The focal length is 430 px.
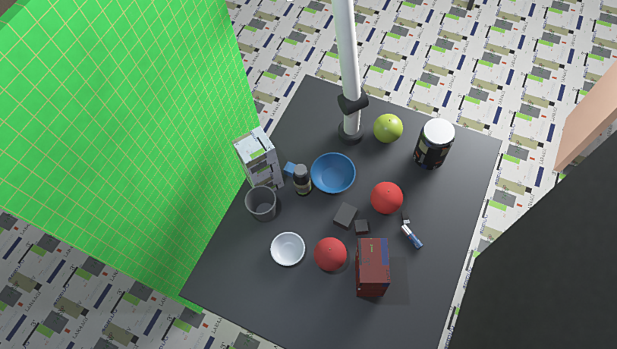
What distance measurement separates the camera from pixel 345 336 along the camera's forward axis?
963 millimetres

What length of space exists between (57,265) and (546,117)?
2551 millimetres

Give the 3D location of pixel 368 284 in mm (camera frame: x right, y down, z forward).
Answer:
(121, 221, 873)

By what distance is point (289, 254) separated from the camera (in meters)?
1.047

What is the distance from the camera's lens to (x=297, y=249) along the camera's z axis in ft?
3.450

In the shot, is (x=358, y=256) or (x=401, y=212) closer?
(x=358, y=256)

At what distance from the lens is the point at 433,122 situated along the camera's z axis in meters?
1.037

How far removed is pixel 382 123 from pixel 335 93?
203mm

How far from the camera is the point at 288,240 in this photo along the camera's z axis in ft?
3.480

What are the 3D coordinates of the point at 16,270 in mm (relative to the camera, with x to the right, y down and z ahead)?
(-1378, 453, 2050)

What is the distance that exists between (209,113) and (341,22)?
615 mm

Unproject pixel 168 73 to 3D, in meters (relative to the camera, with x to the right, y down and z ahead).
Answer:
(-0.346, -0.249, 1.072)

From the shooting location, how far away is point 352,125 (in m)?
1.106

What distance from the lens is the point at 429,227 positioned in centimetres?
106.1

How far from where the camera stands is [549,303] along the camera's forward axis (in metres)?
0.969

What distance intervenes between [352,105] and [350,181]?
20.1cm

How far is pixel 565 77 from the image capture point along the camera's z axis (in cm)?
236.3

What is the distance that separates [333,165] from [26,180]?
680 mm

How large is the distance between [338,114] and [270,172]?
305mm
